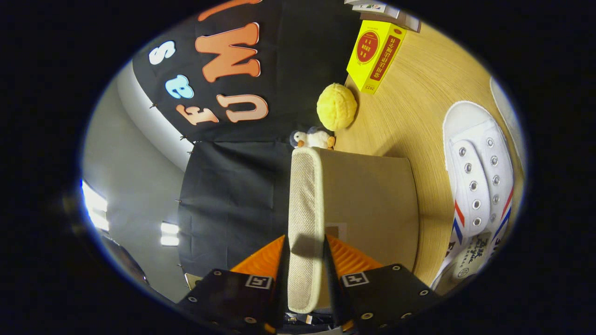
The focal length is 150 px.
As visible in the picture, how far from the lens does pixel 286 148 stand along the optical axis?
1.25m

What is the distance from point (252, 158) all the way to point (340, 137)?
0.85 metres

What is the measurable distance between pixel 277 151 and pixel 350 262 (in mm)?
1210

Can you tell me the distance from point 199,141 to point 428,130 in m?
1.69

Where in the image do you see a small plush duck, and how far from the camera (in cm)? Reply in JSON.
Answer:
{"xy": [314, 138], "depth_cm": 69.0}

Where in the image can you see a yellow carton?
(375, 56)

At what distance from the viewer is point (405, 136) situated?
0.728ft

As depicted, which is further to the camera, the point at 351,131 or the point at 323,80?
the point at 323,80

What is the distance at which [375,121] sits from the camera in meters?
0.33

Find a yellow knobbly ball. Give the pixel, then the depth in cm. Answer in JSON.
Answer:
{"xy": [336, 106], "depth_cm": 40.0}

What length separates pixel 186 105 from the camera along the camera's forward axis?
0.75m

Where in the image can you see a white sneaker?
(479, 186)

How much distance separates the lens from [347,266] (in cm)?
8.0

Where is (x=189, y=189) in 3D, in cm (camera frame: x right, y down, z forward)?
(-102.3, 16.5, 109.6)

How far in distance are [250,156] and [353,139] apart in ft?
3.20

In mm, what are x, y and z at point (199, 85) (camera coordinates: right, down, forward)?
(-606, -597, 594)

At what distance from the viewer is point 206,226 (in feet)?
3.19

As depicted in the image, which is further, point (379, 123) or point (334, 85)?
point (334, 85)

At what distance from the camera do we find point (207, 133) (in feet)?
3.73

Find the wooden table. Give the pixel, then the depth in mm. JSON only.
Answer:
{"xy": [419, 107], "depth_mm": 171}

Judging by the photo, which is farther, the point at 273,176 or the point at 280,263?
the point at 273,176

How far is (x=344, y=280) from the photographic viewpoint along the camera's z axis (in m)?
0.06
